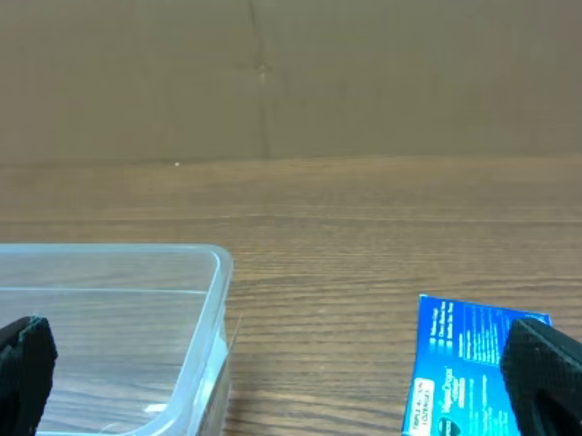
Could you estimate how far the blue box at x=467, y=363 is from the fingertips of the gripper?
22.6 cm
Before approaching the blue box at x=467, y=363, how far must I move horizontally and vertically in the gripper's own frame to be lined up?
right by 11.3 cm / down by 14.4 cm
